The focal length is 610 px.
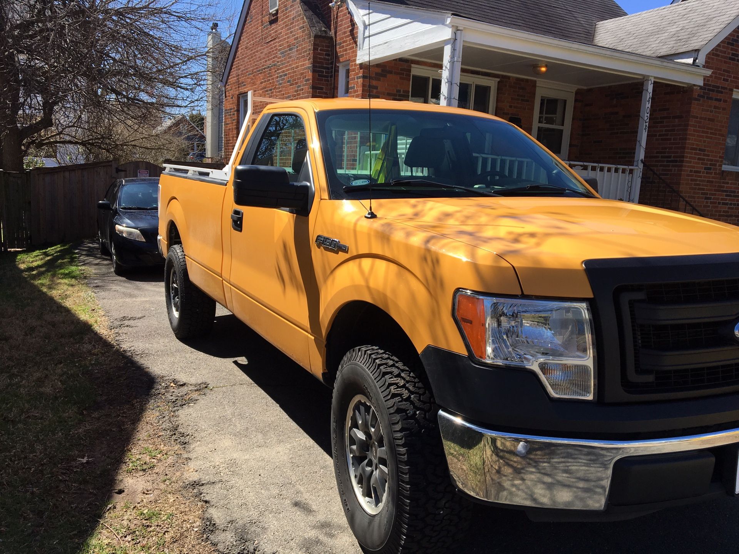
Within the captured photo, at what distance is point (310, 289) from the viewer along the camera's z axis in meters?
3.22

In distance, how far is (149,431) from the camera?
3879mm

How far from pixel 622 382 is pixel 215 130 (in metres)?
22.6

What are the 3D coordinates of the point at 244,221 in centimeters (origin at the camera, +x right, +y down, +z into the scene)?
(-83, -37, 407)

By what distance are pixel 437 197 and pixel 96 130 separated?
1256 centimetres

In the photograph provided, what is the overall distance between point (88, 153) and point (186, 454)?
13616 millimetres

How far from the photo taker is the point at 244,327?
6484mm

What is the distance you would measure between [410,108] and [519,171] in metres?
0.81

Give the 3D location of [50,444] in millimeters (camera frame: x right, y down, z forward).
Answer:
(-1877, 986, 3609)

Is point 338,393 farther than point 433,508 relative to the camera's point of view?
Yes

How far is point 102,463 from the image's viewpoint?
11.3 ft

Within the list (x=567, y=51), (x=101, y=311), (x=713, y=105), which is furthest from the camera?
(x=713, y=105)

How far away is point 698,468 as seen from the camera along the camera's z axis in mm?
2084

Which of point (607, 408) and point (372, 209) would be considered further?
point (372, 209)

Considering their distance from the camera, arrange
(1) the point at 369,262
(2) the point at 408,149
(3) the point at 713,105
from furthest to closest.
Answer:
(3) the point at 713,105 > (2) the point at 408,149 > (1) the point at 369,262

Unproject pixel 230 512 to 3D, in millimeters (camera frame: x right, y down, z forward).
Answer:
(-680, 1155, 3002)

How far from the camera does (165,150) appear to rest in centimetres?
1795

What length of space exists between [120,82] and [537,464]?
1253cm

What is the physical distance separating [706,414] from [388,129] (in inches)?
93.8

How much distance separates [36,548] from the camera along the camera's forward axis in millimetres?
2656

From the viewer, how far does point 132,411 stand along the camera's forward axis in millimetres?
4191

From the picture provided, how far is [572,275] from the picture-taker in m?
2.03

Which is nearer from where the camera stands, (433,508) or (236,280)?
(433,508)
